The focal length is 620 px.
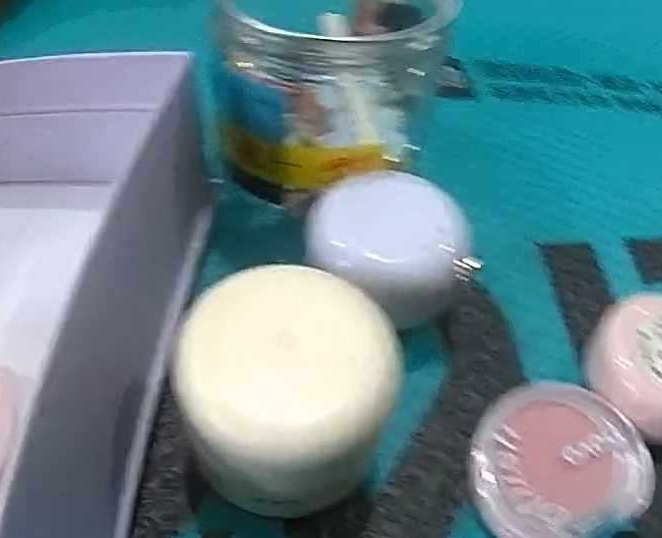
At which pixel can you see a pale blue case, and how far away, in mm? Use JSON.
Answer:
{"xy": [390, 244], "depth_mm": 171}

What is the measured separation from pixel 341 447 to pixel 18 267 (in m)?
0.136

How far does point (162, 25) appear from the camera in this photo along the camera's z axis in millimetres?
304

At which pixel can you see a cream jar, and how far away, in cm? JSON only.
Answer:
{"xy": [284, 400], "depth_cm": 12.5}

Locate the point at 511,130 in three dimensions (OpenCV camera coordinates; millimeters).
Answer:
(77, -63, 261)

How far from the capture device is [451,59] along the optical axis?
29.4 centimetres

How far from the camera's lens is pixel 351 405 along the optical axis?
12.6cm

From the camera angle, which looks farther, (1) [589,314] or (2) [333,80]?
(1) [589,314]

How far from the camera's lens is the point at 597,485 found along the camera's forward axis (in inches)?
6.04

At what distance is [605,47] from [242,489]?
318 millimetres

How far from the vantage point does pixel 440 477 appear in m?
0.163

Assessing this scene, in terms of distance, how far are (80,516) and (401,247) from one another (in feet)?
0.353

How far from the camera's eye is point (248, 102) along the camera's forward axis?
0.179 metres

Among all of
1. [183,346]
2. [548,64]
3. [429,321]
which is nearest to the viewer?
[183,346]

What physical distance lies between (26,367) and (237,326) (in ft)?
0.273

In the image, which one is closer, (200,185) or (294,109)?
(294,109)

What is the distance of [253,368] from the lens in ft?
0.421

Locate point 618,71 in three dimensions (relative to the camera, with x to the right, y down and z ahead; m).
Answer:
(0.155, -0.117, 0.308)

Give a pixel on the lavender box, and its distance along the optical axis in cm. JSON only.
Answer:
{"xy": [144, 290], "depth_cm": 15.9}

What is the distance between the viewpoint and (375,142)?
0.624 feet
